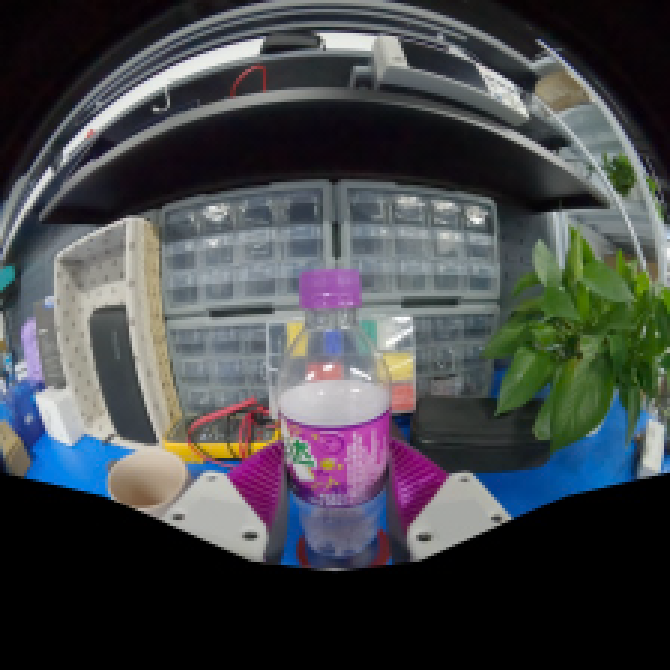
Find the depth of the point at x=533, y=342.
About 26.2 centimetres
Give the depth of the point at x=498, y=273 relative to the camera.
About 38.1 centimetres
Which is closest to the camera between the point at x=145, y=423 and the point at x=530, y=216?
The point at x=145, y=423
